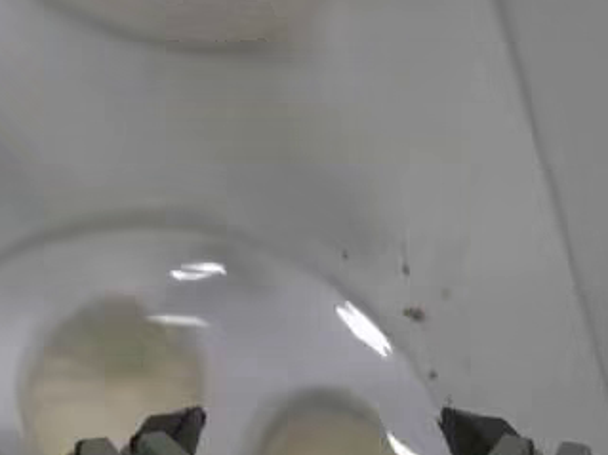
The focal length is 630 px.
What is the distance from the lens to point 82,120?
0.352 m

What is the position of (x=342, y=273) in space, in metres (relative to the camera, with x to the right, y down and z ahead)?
(0.023, 0.028, 0.381)

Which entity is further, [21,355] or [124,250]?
[124,250]

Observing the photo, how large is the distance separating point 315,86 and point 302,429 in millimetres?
226

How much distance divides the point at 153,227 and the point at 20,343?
94 millimetres

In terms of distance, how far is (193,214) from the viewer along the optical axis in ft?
1.172

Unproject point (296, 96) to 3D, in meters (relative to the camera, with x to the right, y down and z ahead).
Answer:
(-0.005, -0.086, 0.418)

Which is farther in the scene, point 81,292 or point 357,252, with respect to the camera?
point 357,252

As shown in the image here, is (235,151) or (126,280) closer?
(126,280)

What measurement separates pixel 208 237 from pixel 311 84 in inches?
5.89

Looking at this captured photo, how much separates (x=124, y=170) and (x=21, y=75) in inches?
3.02

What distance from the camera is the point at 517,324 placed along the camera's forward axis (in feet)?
1.380

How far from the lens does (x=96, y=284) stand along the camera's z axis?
0.306 metres

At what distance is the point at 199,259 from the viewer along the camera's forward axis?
0.329 meters

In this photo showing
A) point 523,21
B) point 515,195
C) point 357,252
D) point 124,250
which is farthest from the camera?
point 523,21

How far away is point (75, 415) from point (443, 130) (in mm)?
315

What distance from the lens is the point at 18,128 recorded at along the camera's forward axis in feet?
1.103

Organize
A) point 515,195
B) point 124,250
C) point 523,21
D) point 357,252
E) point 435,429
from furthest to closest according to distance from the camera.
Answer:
point 523,21 → point 515,195 → point 357,252 → point 435,429 → point 124,250

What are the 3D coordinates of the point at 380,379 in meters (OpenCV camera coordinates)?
(0.044, 0.088, 0.353)

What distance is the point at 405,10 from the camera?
493mm

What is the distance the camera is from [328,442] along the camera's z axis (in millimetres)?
333

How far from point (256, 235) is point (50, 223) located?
113mm

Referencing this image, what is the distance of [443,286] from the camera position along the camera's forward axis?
16.05 inches
